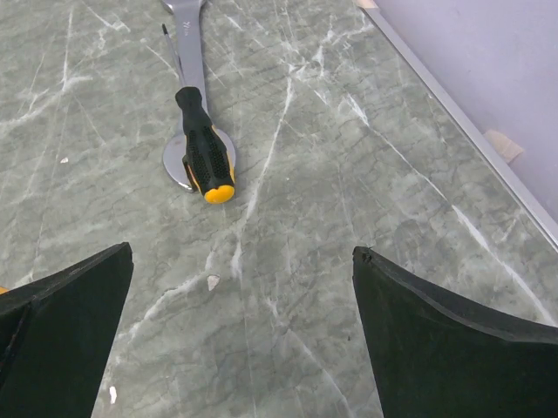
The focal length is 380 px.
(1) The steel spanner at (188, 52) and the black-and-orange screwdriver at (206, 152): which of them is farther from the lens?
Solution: The steel spanner is deeper.
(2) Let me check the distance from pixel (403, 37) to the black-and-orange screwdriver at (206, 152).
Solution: I get 9.3 inches.
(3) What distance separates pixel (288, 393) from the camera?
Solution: Its depth is about 7.4 inches.
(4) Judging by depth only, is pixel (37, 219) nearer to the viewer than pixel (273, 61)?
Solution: Yes.
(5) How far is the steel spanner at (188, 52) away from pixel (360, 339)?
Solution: Roughly 9.5 inches.
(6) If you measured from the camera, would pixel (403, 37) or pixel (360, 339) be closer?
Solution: That would be pixel (360, 339).
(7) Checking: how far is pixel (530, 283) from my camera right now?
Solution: That's 8.8 inches.
